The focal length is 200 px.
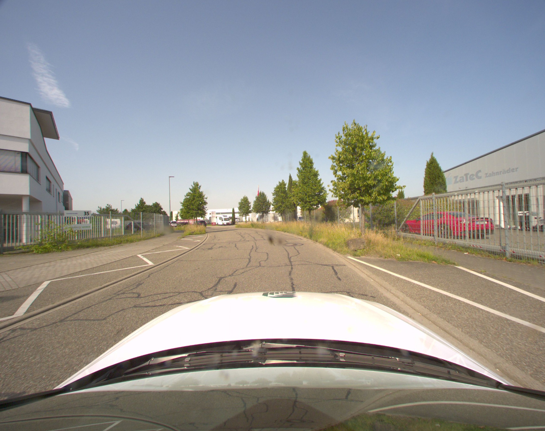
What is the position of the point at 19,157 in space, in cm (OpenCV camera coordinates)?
(-1838, -404, 1460)

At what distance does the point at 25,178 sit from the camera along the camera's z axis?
1468cm

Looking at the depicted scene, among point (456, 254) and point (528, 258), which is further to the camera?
point (456, 254)

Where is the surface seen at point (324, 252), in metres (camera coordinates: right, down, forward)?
(1.99, 1.54, 8.43)

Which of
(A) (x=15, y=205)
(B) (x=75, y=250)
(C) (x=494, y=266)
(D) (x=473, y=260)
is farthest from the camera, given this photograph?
(A) (x=15, y=205)

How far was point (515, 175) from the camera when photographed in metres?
23.8

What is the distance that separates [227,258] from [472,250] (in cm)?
830

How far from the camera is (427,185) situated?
18487mm

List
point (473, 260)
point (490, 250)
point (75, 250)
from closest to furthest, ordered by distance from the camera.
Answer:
point (473, 260) < point (490, 250) < point (75, 250)

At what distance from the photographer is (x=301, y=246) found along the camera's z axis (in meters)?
10.1

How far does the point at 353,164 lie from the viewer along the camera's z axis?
29.1ft

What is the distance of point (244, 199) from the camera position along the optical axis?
124 feet

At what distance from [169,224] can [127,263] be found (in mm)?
24790

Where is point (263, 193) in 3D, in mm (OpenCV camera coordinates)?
(-2030, -3199, 31283)

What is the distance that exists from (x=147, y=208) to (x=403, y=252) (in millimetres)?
54102

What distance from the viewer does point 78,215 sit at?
12.1 meters

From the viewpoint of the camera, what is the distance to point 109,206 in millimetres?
71673

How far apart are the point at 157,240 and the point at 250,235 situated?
22.6 ft

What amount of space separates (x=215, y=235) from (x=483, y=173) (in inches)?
1399

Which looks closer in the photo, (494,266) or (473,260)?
(494,266)

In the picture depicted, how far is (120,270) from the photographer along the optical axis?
6.39 meters

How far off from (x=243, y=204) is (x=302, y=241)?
26349 mm

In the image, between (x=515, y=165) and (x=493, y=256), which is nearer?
(x=493, y=256)
